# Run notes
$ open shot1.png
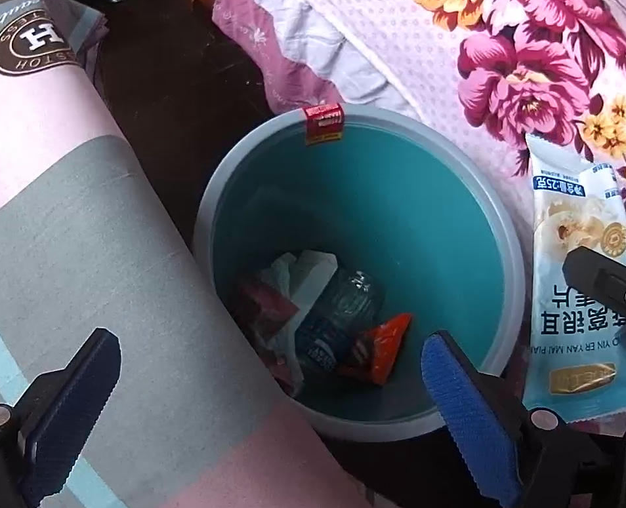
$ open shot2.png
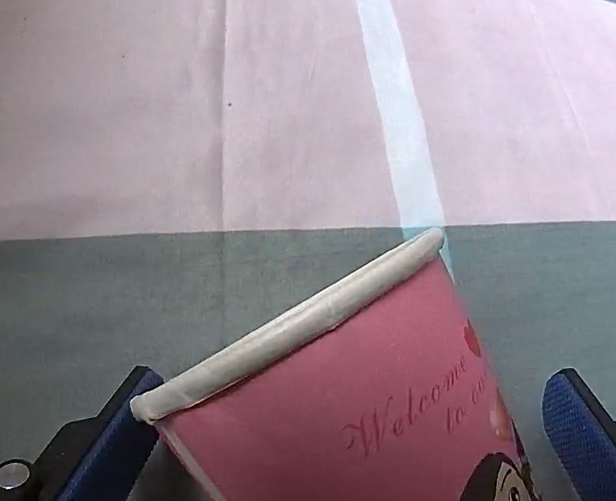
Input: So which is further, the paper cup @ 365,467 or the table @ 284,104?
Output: table
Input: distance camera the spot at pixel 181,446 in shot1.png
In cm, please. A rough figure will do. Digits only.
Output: 14
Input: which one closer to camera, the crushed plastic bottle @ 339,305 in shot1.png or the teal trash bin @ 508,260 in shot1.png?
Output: teal trash bin
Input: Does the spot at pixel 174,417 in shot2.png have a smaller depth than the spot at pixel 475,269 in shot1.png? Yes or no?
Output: yes
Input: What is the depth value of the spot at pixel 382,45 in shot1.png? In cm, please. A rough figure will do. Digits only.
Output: 37
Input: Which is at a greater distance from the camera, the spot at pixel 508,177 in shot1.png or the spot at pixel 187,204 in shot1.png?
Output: spot at pixel 187,204 in shot1.png
